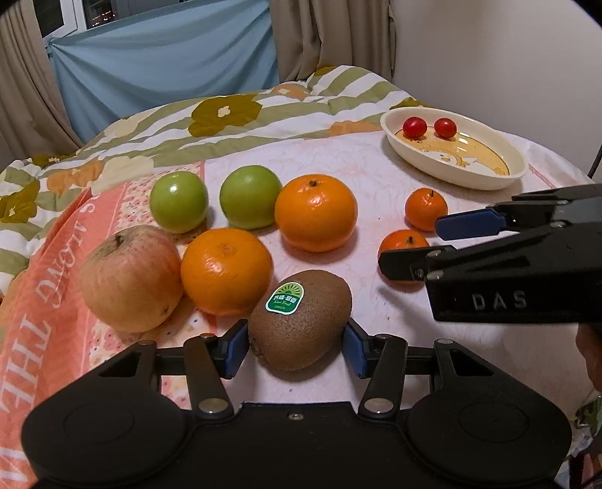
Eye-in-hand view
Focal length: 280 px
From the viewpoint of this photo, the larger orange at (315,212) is 18 cm away.
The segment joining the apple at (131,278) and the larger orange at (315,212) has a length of 12 cm.
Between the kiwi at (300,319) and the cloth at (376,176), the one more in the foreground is the kiwi.
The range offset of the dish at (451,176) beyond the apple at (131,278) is 10 cm.
